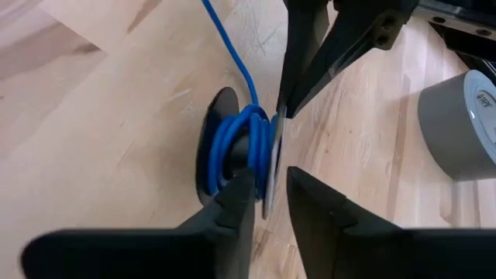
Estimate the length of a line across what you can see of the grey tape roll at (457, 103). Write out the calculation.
Actual size ≈ 12.7 cm
Opposite edges: (456, 77), (456, 180)
Apparent size = 180 - 77 = 103 px
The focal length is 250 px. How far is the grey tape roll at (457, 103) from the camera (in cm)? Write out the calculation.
Distance from the camera = focal length × actual size / apparent size = 250 × 12.7 / 103 = 30.8 cm
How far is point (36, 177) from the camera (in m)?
0.12
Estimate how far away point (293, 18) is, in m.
0.14
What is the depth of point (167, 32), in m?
0.18
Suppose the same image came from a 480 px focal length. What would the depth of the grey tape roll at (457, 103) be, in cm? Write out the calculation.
Distance from the camera = focal length × actual size / apparent size = 480 × 12.7 / 103 = 59.2 cm
